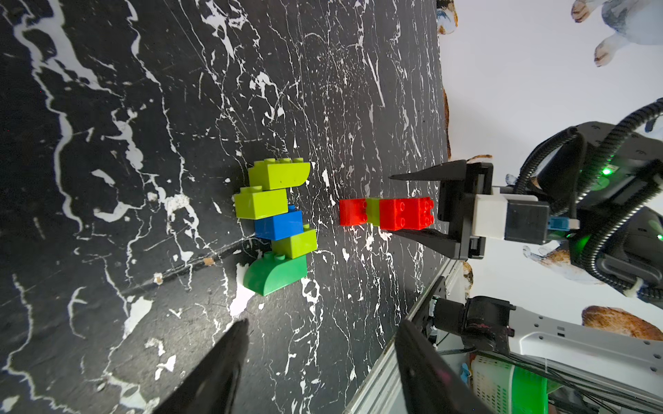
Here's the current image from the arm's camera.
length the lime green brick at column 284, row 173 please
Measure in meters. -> 0.052m
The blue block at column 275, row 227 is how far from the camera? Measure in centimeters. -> 18.5cm
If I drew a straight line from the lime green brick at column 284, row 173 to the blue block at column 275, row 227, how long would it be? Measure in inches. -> 1.7in
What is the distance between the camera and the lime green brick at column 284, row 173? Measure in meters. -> 0.192m
